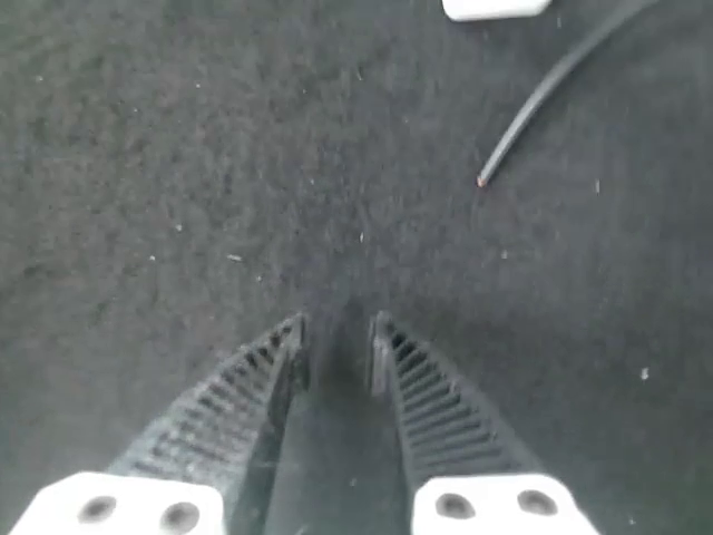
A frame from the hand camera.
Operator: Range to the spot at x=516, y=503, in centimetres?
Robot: 7.4
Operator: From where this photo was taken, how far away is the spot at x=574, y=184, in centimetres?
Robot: 13.3
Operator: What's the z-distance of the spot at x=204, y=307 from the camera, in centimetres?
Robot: 14.1
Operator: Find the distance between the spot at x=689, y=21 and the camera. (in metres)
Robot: 0.134
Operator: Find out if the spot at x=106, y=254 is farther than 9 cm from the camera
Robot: Yep.
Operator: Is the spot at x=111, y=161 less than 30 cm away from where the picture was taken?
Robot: Yep.
